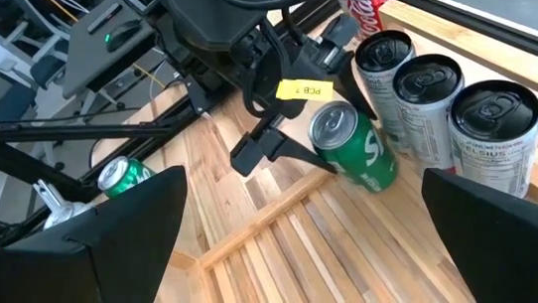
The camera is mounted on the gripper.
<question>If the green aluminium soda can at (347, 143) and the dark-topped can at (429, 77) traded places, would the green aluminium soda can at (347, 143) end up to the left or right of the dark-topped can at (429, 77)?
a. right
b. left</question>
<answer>a</answer>
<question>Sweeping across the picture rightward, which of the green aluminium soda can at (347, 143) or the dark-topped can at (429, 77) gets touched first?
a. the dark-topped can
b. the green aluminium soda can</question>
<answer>b</answer>
